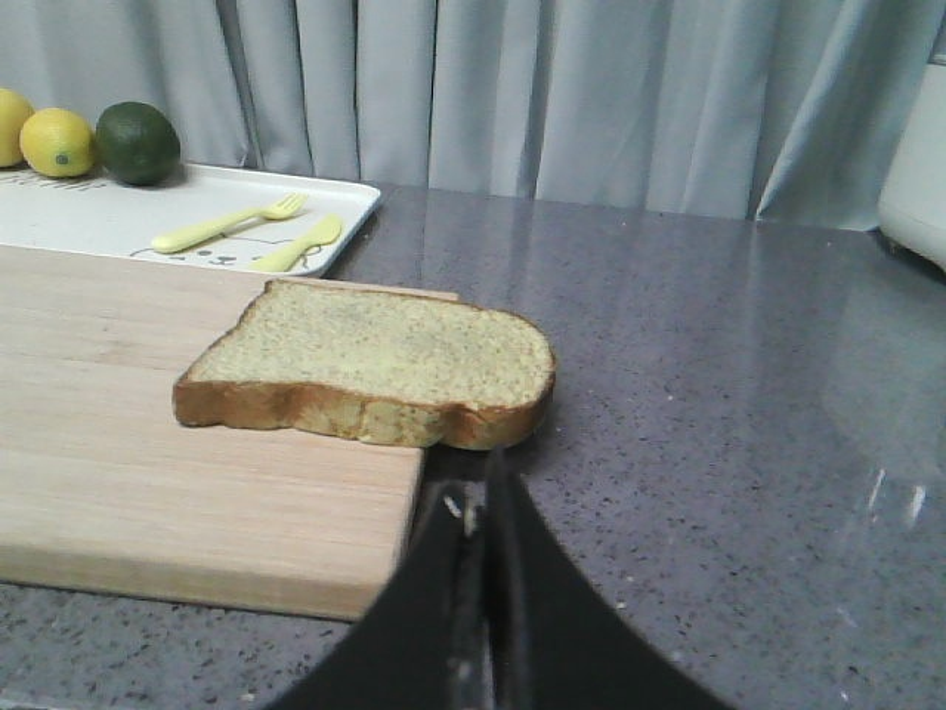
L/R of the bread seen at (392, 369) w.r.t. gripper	left
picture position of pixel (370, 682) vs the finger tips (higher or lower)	lower
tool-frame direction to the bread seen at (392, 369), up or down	down
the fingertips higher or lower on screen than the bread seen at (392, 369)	lower
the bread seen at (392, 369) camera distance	0.29 metres
